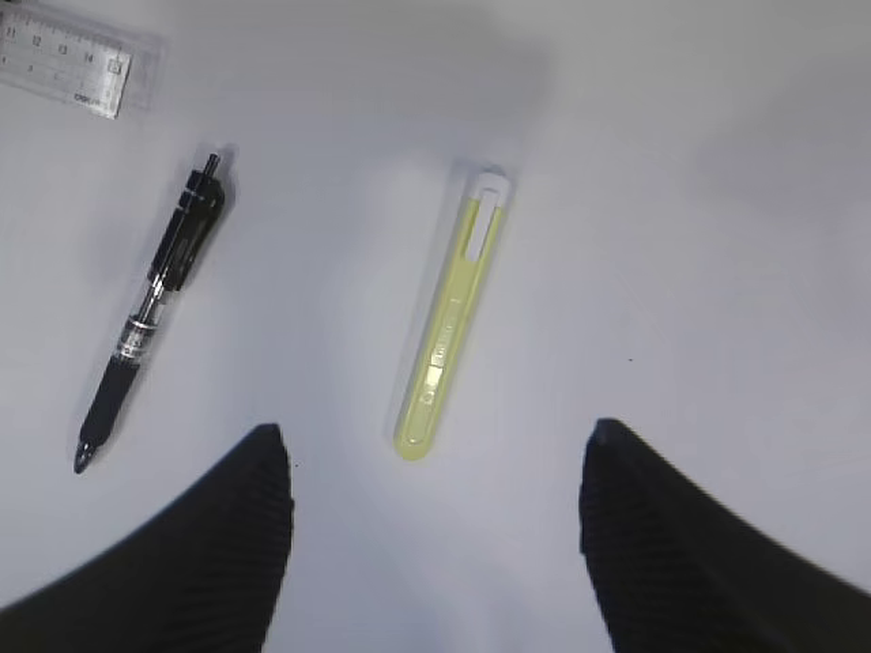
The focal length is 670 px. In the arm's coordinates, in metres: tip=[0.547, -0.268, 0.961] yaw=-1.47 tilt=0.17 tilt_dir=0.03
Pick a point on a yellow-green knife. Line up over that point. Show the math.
Yellow-green knife: at (452, 313)
Going straight down, the gripper lands at: (419, 261)
Offset right in the picture: about 0.013 m
Offset up in the picture: about -0.020 m
Picture right, in the arm's axes = (cos(yaw), sin(yaw)) = (cos(-1.47), sin(-1.47)) = (0.101, -0.995)
Picture up, in the arm's axes = (-sin(yaw), cos(yaw)) = (0.995, 0.101)
Move = offset right * picture right + offset up * picture up = 0.013 * (0.101, -0.995) + (-0.020) * (0.995, 0.101) = (-0.019, -0.015) m
Goal = tip + move = (0.547, -0.268) + (-0.019, -0.015) = (0.528, -0.283) m
Length of the move = sqrt((-0.019)^2 + (-0.015)^2) = 0.024 m
Lined up already (within 0.02 m)? 0.024 >= 0.02, so no
